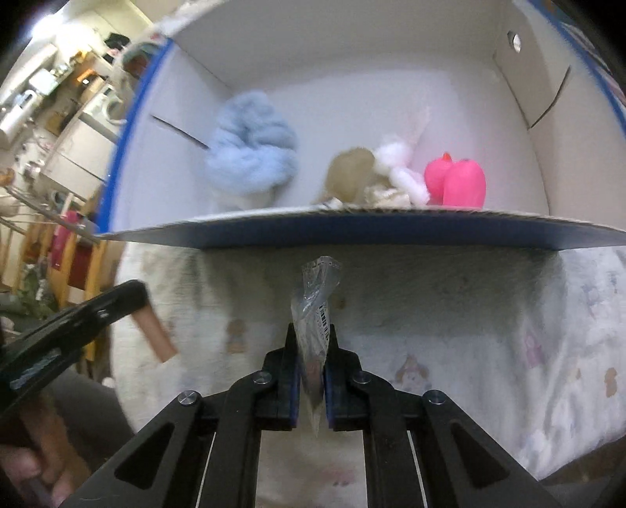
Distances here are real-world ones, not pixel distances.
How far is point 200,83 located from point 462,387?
35.9 cm

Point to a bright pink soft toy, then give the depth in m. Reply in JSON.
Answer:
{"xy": [457, 180], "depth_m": 0.125}

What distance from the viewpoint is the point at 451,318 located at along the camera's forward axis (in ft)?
0.451

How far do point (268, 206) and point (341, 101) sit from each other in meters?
0.126

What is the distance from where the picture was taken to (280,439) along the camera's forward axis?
147mm

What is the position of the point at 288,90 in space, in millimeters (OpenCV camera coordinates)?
(-26, -200, 210)

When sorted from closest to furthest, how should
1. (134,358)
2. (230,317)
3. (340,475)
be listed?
(340,475)
(230,317)
(134,358)

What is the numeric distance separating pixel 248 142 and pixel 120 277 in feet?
0.887

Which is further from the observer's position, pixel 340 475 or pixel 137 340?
pixel 137 340

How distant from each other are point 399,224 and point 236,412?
8.3 centimetres

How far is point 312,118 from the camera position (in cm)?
19.9

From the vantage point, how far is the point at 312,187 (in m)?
0.195

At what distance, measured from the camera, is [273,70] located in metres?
0.212

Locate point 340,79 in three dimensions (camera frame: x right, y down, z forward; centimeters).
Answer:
(3.0, -19.9, 18.9)

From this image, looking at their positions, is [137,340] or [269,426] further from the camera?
[137,340]

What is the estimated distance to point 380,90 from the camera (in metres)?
0.175

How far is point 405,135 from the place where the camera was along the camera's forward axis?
0.552 ft

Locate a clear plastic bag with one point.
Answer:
[313,296]

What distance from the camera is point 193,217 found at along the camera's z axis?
0.669 ft
